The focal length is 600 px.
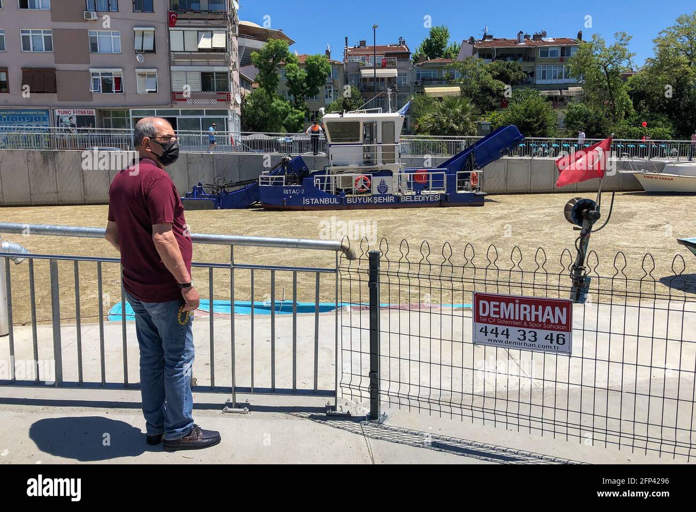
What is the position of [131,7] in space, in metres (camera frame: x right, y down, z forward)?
(-13.68, -15.75, 38.22)

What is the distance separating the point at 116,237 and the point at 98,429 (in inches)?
48.6

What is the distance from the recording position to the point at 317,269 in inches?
157

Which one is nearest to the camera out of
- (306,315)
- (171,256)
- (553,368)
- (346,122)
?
(171,256)

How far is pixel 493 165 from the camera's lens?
80.9ft

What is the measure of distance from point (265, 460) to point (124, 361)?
55.7 inches

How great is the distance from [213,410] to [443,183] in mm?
17928

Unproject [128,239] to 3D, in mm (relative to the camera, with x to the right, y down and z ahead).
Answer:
(-1212, -90, 3336)

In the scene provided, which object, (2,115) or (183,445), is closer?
(183,445)

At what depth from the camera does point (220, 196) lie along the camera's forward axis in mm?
21188

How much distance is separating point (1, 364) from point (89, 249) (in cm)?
857

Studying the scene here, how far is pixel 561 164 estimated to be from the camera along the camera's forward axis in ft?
23.5

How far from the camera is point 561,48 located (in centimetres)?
7088

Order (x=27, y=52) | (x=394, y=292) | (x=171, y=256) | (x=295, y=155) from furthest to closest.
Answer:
(x=27, y=52) → (x=295, y=155) → (x=394, y=292) → (x=171, y=256)

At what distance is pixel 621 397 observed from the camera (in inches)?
164

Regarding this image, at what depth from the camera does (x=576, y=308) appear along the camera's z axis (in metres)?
6.86

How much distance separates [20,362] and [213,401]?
1811mm

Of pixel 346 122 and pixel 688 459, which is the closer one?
pixel 688 459

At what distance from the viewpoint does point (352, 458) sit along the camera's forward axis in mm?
3506

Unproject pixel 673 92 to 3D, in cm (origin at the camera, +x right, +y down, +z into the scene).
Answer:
(2058, -1035, 3819)

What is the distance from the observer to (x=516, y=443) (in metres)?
3.81

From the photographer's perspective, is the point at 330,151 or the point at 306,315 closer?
the point at 306,315

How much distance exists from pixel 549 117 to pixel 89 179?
2260 centimetres
